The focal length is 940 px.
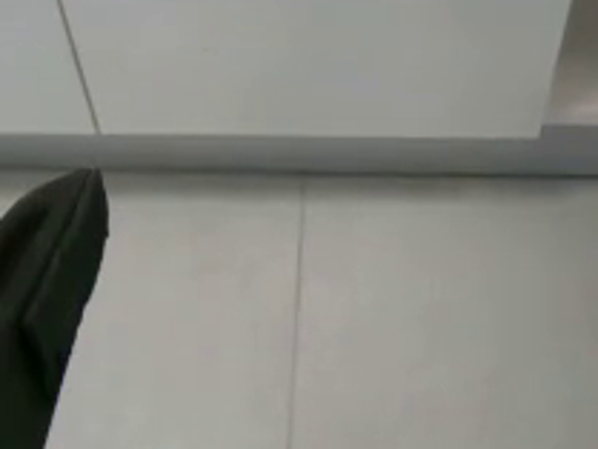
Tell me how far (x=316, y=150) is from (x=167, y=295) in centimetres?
18.4

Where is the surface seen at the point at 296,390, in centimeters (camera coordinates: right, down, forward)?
(0.0, 13.1, 73.0)

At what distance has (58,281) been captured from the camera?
0.362 ft

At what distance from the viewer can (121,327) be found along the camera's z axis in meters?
0.78

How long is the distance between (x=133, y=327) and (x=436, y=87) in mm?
314

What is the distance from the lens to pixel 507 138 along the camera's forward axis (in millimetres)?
762

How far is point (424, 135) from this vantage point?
29.74 inches

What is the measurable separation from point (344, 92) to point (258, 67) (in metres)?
0.07

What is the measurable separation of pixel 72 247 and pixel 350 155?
73.8 centimetres

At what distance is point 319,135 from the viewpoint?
76.0 cm

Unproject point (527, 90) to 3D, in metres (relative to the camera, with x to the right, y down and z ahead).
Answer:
(0.180, -0.104, 0.710)

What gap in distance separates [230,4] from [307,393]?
0.984 feet

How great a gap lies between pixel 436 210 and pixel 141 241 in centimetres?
26.2

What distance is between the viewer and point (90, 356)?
2.496 feet

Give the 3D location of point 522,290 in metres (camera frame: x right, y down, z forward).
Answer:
(0.193, 0.057, 0.778)

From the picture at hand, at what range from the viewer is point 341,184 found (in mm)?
857

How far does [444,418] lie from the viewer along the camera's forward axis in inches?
27.93

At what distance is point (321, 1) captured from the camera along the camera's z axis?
2.136 ft
